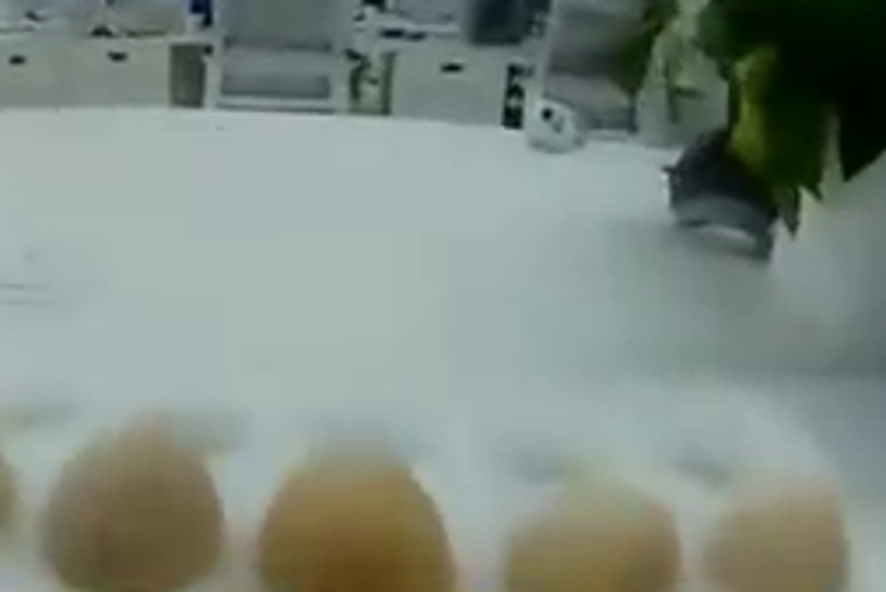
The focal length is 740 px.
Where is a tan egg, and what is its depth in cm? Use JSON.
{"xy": [355, 555], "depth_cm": 14.0}
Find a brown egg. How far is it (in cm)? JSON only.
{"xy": [131, 523], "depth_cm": 14.3}
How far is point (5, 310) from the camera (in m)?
0.328
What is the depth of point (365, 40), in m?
2.480
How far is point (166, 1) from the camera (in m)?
2.492
